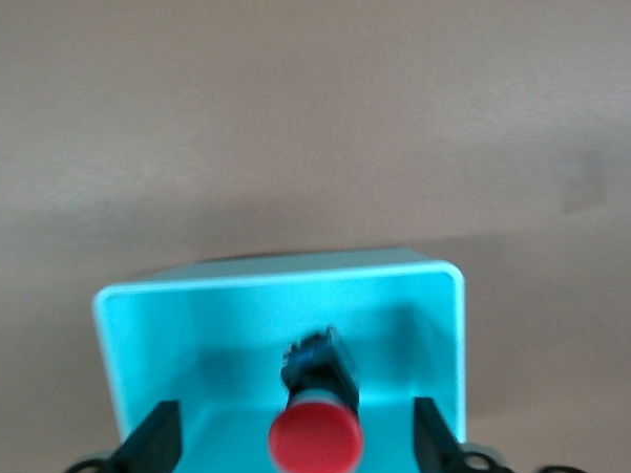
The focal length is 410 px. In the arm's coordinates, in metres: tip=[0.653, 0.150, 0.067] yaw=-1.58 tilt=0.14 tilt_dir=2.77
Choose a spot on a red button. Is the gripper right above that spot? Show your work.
Red button: at (314, 442)
Spot straight below the gripper: (299, 409)
Offset right in the picture ≈ 0.007 m
Offset up in the picture ≈ -0.010 m
Picture right, in the arm's axes = (cos(yaw), sin(yaw)) = (cos(-1.58), sin(-1.58)) = (-0.009, -1.000)
Picture up, in the arm's axes = (-sin(yaw), cos(yaw)) = (1.000, -0.009)
Move = offset right × picture right + offset up × picture up = 0.007 × (-0.009, -1.000) + (-0.010) × (1.000, -0.009) = (-0.010, -0.007) m
New position = tip + move = (0.653, 0.150) + (-0.010, -0.007) = (0.643, 0.143) m
Distance to move = √((-0.010)² + (-0.007)²) = 0.012 m
Lined up (within 0.02 m)? 0.012 < 0.02, so yes
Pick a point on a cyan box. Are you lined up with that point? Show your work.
Cyan box: at (446, 347)
Spot straight below the gripper: (299, 409)
Offset right in the picture ≈ 0.063 m
Offset up in the picture ≈ 0.019 m
Picture right, in the arm's axes = (cos(yaw), sin(yaw)) = (cos(-1.58), sin(-1.58)) = (-0.009, -1.000)
Picture up, in the arm's axes = (-sin(yaw), cos(yaw)) = (1.000, -0.009)
Move = offset right × picture right + offset up × picture up = 0.063 × (-0.009, -1.000) + 0.019 × (1.000, -0.009) = (0.018, -0.063) m
New position = tip + move = (0.653, 0.150) + (0.018, -0.063) = (0.671, 0.087) m
Distance to move = √(0.018² + (-0.063)²) = 0.066 m
Lined up (within 0.02 m)? 0.066 ≥ 0.02, so no
